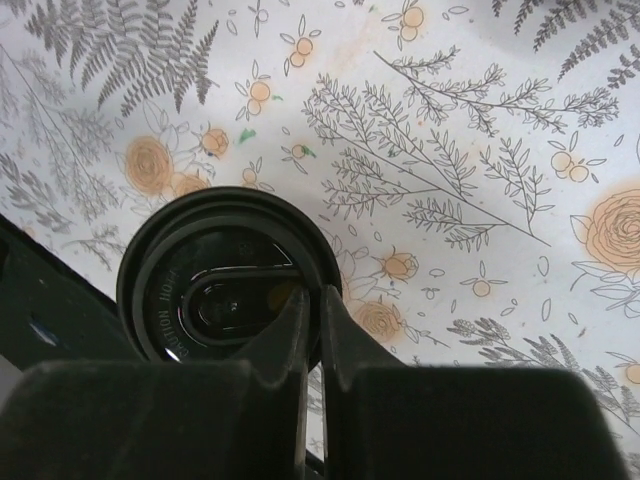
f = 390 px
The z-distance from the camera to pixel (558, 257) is 20.4 cm.
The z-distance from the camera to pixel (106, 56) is 26.4 cm.
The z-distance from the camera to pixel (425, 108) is 20.9 cm.
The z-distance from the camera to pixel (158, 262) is 14.3 cm.
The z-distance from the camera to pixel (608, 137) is 18.7 cm.
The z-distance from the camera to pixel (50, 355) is 34.7 cm.
